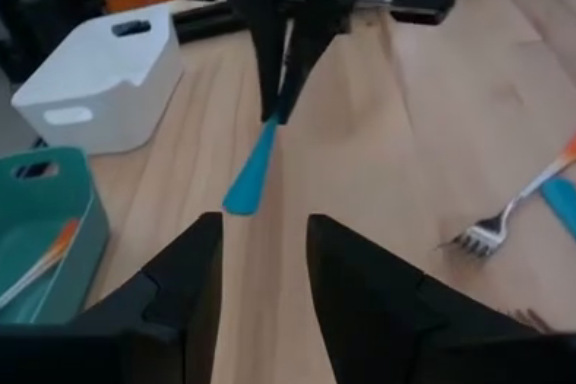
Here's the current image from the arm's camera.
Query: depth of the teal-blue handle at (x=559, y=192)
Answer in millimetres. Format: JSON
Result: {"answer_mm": 316}
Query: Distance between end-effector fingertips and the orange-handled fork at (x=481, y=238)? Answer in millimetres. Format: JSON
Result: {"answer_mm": 253}
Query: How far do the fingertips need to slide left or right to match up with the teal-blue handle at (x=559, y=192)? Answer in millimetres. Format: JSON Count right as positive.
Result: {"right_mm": 211}
